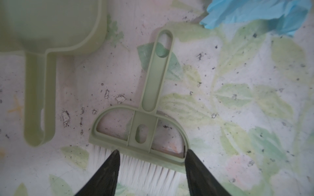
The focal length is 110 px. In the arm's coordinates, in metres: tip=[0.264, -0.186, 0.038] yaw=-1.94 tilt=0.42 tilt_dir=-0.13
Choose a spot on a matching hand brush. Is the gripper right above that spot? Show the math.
Matching hand brush: pixel (153, 76)
Going straight down, the gripper lands at: (154, 142)
Gap right in the image ≈ -0.001 m
Gap up in the image ≈ 0.067 m
Image right, in the arm's axes = (cos(yaw), sin(yaw)) = (cos(-1.94), sin(-1.94)) = (-0.361, -0.933)
Image up, in the arm's axes = (-sin(yaw), cos(yaw)) = (0.933, -0.361)
Move = gap right × image right + gap up × image up = -0.001 × (-0.361, -0.933) + 0.067 × (0.933, -0.361) = (0.063, -0.023) m
Goal = tip + move = (0.264, -0.186) + (0.063, -0.023) = (0.327, -0.209) m
Distance to move = √(0.063² + (-0.023)²) = 0.067 m
Lined up (within 0.02 m)? 0.067 ≥ 0.02, so no
